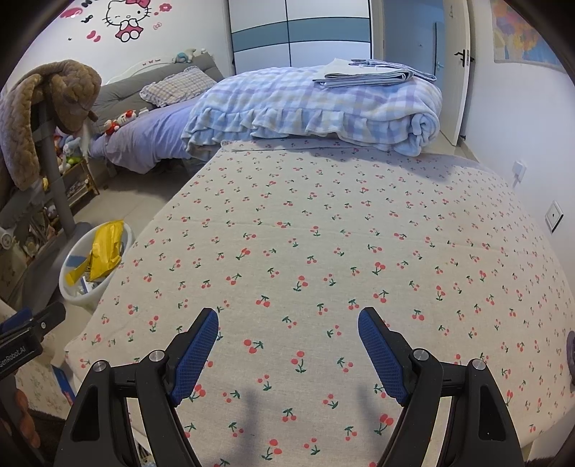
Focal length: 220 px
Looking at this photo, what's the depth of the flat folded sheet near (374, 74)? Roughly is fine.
approximately 32 centimeters

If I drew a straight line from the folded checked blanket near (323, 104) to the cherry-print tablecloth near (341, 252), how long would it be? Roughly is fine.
approximately 33 centimeters

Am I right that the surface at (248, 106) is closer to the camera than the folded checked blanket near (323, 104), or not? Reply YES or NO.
NO

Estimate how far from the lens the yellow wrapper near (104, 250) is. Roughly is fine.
approximately 27 centimeters

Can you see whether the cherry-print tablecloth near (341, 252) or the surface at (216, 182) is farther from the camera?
the surface at (216, 182)

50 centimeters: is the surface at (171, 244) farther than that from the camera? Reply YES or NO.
NO

